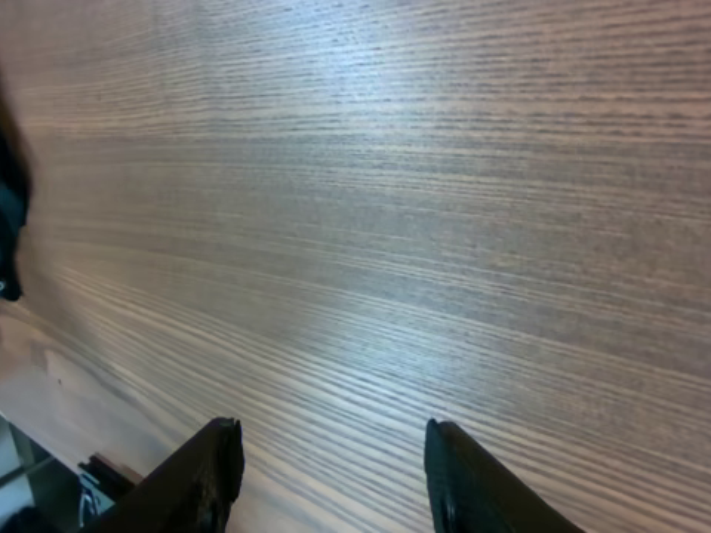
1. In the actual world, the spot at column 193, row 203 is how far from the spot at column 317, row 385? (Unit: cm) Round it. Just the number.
14
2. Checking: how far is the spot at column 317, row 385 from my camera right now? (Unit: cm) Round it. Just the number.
29
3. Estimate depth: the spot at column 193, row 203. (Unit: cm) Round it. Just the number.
30
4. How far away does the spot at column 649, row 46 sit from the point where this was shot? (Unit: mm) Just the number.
158
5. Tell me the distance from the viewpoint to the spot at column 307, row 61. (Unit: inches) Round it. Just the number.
9
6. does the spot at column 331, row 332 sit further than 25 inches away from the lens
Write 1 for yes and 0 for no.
0
